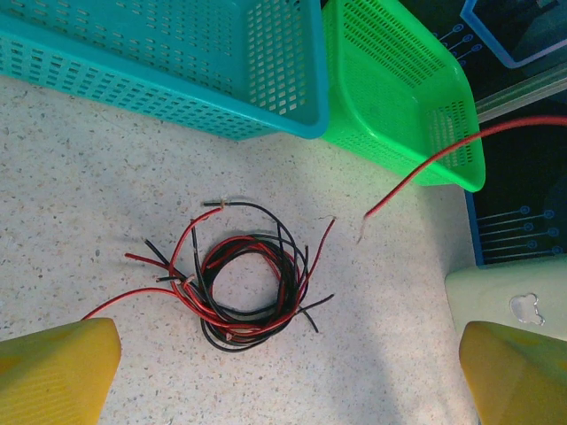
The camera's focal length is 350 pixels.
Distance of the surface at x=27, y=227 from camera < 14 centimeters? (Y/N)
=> N
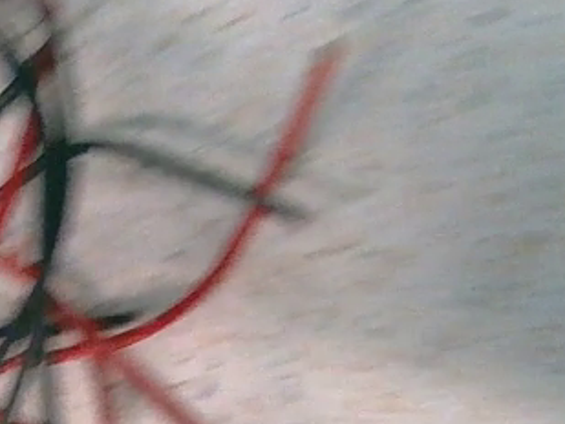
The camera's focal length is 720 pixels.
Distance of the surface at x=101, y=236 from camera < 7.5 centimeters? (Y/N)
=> N
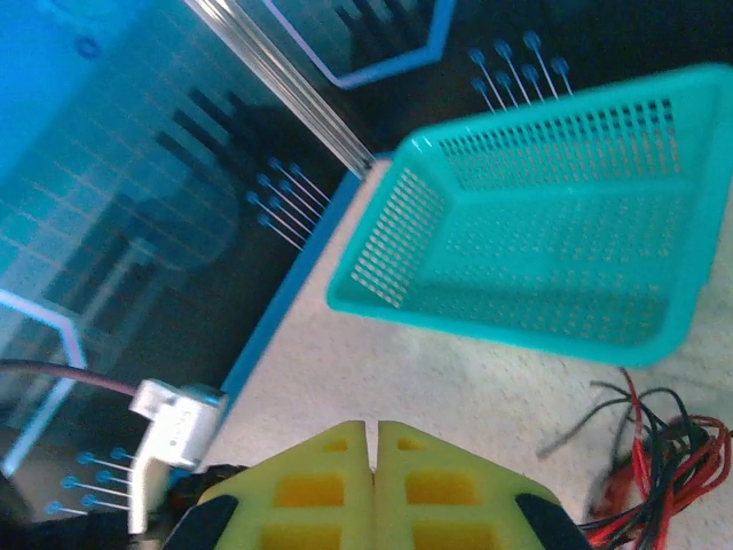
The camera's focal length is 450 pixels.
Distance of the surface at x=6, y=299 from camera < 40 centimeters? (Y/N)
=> N
